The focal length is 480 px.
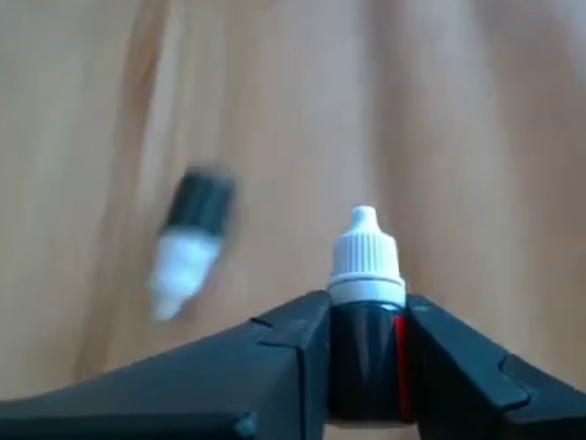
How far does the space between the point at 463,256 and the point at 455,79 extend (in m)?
0.072

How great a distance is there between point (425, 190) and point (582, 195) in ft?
0.165

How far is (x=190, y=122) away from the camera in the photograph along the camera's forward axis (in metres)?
0.190

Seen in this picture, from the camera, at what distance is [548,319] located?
134 millimetres

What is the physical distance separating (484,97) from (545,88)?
0.022 meters

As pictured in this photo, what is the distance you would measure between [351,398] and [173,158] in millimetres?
126

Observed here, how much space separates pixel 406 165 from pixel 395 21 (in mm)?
70

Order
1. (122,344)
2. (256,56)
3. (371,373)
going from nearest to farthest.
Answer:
(371,373) < (122,344) < (256,56)

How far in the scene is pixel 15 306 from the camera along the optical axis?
16.8 centimetres

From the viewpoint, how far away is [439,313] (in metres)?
0.091

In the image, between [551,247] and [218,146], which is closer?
[551,247]

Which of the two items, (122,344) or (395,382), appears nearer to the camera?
(395,382)

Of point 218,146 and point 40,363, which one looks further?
point 218,146

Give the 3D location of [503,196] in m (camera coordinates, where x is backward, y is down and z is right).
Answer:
(-0.153, -0.008, 0.070)

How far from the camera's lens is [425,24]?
0.628 ft

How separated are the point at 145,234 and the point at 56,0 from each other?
0.469 feet

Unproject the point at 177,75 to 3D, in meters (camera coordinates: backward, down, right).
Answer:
(-0.203, -0.060, -0.048)

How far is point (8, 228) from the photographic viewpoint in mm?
183

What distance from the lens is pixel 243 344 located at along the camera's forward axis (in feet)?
0.227

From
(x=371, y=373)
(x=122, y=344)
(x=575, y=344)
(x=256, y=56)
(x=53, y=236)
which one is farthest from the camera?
(x=256, y=56)

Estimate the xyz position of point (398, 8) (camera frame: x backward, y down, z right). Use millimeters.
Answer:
(-198, -89, 44)

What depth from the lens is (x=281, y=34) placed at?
203 millimetres

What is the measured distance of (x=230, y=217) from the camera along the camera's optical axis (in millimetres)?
168
